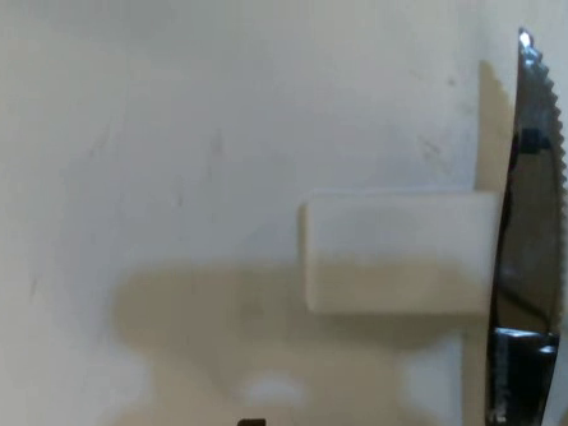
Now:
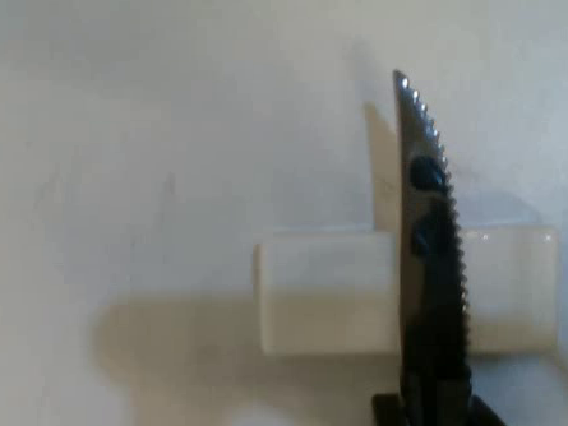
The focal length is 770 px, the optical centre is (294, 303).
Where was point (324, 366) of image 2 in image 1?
[366, 325]
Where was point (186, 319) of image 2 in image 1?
[232, 278]
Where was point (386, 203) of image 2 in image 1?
[430, 166]
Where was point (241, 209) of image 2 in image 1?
[288, 171]
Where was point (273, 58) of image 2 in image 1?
[322, 20]
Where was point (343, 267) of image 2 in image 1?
[389, 227]
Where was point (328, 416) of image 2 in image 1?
[369, 374]
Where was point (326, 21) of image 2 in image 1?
out of view
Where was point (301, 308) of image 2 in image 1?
[347, 267]
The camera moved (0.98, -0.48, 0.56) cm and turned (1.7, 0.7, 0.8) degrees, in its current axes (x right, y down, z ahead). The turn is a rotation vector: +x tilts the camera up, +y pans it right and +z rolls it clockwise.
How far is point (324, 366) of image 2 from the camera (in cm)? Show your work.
Match in image 1: (366, 325)
Lens distortion: small
With the camera's turn undone = (366, 325) rotated by (-1.7, -0.7, -0.8) degrees = (357, 347)
Parallax in x = 357 - 324 = 33 px
Pixels from centre = 357 - 294 = 63 px
Depth = (focal length × move right - pixels from centre × move ahead) / parallax = (770 × 0.98 - 63 × 0.56) / 33 = (754.6 - 35.28) / 33 = 719.32 / 33 = 21.8 cm
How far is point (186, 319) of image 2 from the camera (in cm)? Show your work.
Match in image 1: (232, 278)
Lens distortion: small
With the camera's turn undone = (232, 278) rotated by (-1.7, -0.7, -0.8) degrees = (222, 302)
Parallax in x = 222 - 186 = 36 px
Pixels from centre = 222 - 294 = -72 px
Depth = (focal length × move right - pixels from centre × move ahead) / parallax = (770 × 0.98 - (-72) × 0.56) / 36 = (754.6 - (-40.32)) / 36 = 794.92 / 36 = 22.1 cm
